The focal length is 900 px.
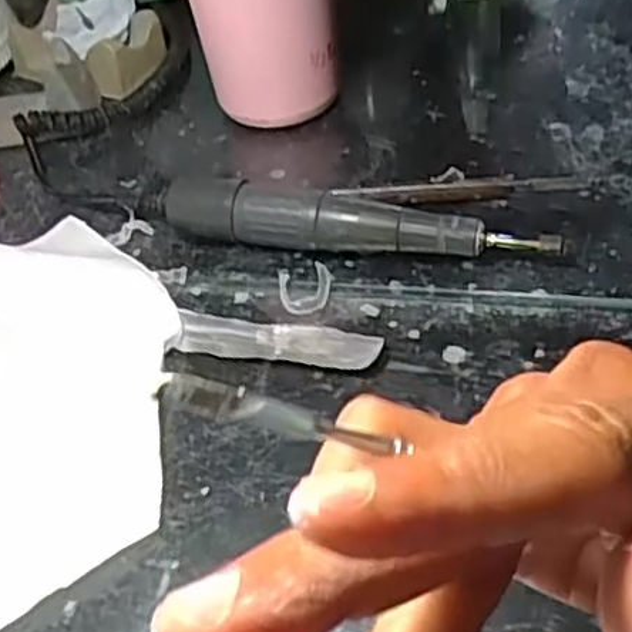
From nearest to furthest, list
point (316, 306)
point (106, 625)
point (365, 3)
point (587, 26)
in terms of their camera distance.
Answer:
point (106, 625), point (316, 306), point (587, 26), point (365, 3)

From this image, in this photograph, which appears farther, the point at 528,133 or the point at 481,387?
the point at 528,133

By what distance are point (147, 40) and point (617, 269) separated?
0.31 metres

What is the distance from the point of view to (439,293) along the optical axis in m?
0.39

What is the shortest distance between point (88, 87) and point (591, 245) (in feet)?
1.01

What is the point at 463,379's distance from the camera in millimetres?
352

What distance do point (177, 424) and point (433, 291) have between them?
0.12 m

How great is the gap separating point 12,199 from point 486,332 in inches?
10.32

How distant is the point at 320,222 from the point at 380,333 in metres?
0.06

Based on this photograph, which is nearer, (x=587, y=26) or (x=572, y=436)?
(x=572, y=436)

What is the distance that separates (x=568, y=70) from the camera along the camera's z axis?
49.6cm

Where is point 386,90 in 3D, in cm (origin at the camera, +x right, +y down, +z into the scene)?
(5.5, -17.5, 69.1)

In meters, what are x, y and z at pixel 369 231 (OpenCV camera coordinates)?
(0.024, -0.037, 0.397)

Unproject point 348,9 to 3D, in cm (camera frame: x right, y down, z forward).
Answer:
(2.3, -22.1, 63.7)

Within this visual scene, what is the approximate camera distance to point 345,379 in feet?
1.18

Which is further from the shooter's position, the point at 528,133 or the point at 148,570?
the point at 528,133

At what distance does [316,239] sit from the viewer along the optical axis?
15.80 inches

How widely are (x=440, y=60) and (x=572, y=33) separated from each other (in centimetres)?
14.9

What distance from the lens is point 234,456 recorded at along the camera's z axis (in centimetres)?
34.2

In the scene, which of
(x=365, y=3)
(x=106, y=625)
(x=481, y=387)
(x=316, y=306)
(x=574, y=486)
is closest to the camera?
(x=574, y=486)

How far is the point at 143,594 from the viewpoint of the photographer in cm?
30.4

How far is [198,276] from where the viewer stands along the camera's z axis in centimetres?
41.4

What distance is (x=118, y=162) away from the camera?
48.7cm
